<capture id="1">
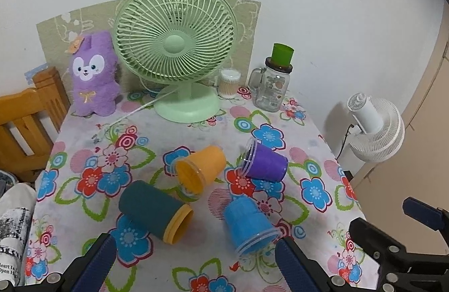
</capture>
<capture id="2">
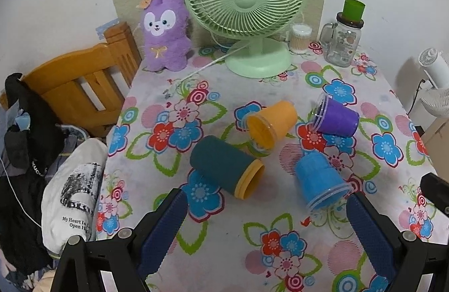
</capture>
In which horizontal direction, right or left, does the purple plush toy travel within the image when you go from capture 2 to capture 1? left
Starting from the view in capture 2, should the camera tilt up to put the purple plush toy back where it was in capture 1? yes
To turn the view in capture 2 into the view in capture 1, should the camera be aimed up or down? up
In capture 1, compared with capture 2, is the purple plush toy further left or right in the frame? left
